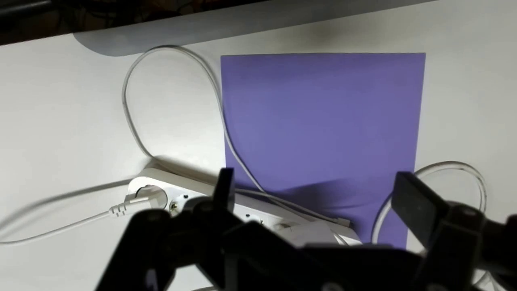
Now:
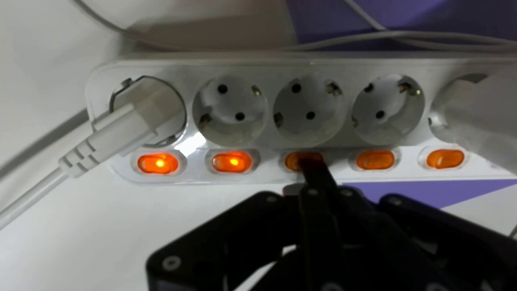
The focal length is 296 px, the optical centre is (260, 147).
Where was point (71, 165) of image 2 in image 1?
[113, 213]
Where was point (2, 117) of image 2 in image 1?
[77, 173]
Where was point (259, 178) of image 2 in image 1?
hidden
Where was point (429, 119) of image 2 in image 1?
hidden
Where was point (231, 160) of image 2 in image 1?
hidden
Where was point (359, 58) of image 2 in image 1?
[242, 205]
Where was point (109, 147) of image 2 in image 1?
[132, 210]
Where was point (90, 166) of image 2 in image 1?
[121, 215]
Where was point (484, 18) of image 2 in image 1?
[306, 200]
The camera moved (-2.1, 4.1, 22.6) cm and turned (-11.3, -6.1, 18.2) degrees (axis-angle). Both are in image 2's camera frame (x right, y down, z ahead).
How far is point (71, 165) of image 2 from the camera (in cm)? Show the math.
Match in image 1: (113, 213)
Lens distortion: small
Without the rotation = (113, 213) rotated by (11.3, 6.1, -18.2) degrees = (171, 187)
Parallax in x = 171 − 71 = 100 px
Pixels from centre = 171 − 260 = -89 px
Depth = (focal length × move right − pixels from centre × move ahead) / parallax = (296 × (-2.1) − (-89) × 22.6) / 100 = (-621.6 − (-2011.4)) / 100 = 1389.8 / 100 = 13.9 cm
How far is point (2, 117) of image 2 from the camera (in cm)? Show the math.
Match in image 1: (77, 173)
Lens distortion: small
Without the rotation = (77, 173) rotated by (11.3, 6.1, -18.2) degrees = (127, 163)
Parallax in x = 127 − 2 = 125 px
Pixels from centre = 127 − 260 = -133 px
Depth = (focal length × move right − pixels from centre × move ahead) / parallax = (296 × (-2.1) − (-133) × 22.6) / 125 = (-621.6 − (-3005.8)) / 125 = 2384.2 / 125 = 19.1 cm
